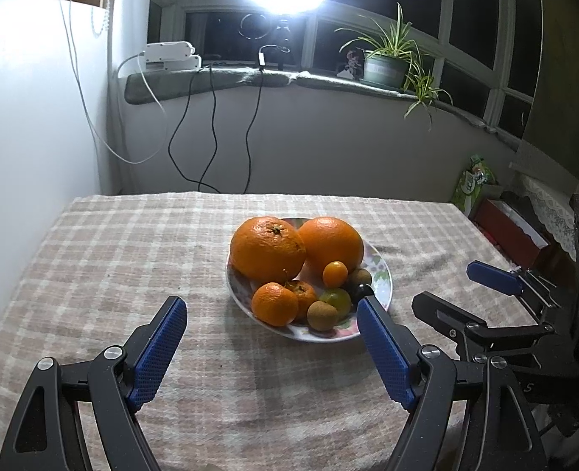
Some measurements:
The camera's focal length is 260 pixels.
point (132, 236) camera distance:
309 millimeters
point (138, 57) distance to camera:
457 millimeters
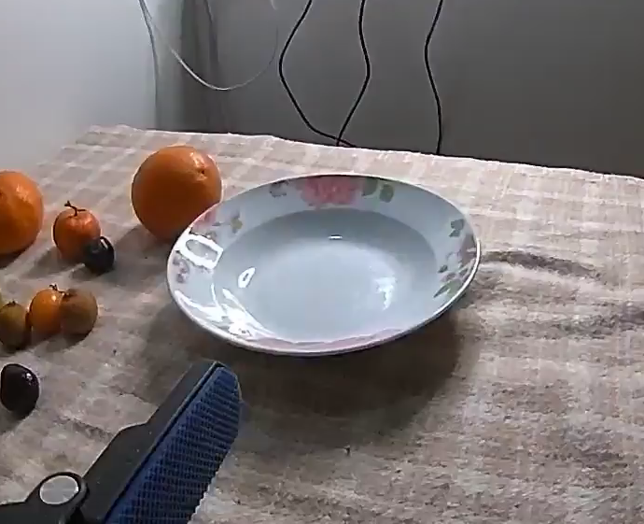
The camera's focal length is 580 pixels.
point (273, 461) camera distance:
245 millimeters
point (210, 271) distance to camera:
339 millimeters
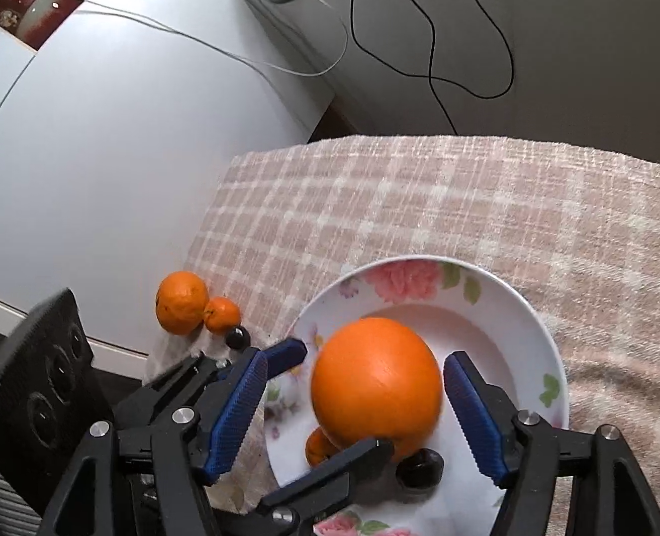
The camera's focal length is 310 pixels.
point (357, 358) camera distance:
110 millimeters
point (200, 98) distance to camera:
409 millimeters
